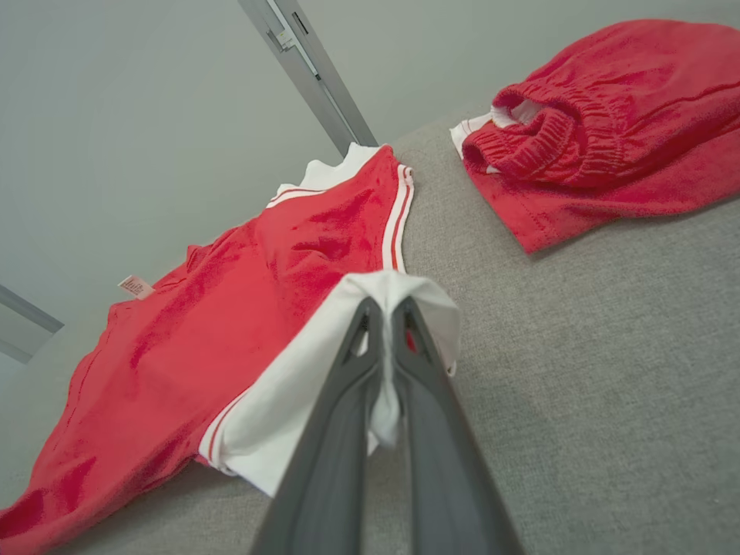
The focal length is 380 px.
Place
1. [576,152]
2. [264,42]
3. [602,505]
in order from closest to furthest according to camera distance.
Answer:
[602,505] < [576,152] < [264,42]

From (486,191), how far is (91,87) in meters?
0.64

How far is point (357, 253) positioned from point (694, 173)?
18.6cm

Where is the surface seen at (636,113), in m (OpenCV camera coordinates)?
(0.125, -0.077, 0.174)

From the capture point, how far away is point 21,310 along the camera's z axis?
88.5 centimetres

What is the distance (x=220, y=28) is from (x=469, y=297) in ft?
1.83

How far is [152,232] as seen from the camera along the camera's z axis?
29.86 inches

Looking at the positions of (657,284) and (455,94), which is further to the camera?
(455,94)

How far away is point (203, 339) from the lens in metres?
0.29

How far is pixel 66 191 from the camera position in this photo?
682 millimetres

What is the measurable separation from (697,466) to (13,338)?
1.19m

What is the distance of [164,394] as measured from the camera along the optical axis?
266 mm

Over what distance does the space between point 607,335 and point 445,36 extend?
54.8cm

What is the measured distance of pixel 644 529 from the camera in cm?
11.9

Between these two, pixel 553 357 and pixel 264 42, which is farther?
pixel 264 42

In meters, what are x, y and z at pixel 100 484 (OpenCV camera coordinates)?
(-0.175, 0.135, 0.244)

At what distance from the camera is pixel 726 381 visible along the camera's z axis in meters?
0.13

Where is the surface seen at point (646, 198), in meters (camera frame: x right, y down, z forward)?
(0.131, -0.038, 0.177)

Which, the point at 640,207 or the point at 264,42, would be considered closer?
the point at 640,207

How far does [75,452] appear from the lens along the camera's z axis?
0.886ft

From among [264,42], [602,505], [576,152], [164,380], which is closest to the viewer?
[602,505]

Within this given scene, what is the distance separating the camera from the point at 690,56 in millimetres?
184

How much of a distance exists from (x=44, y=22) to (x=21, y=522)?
0.61m
